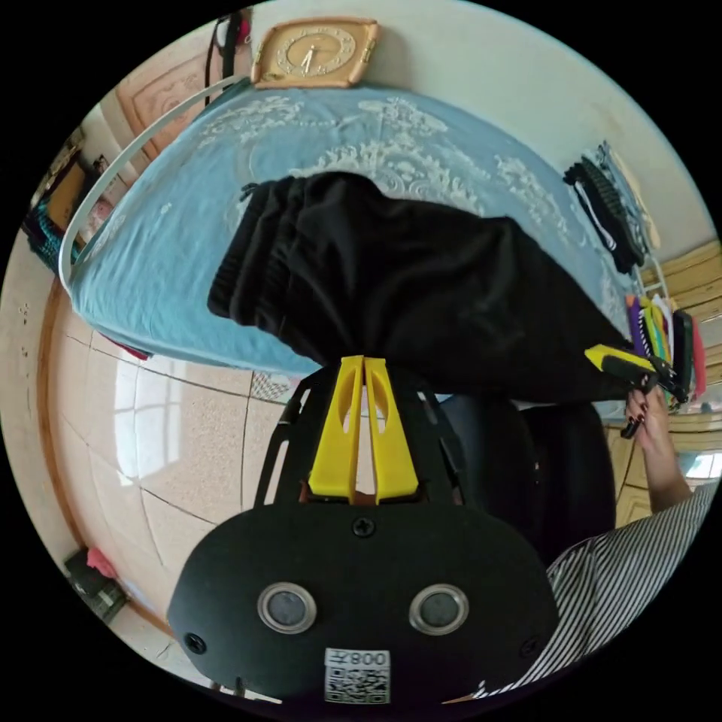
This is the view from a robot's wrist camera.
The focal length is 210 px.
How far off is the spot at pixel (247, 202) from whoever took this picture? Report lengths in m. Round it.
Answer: About 0.24 m.
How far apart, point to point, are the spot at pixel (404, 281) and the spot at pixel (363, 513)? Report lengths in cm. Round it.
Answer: About 24 cm.
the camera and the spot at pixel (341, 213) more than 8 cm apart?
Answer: Yes.
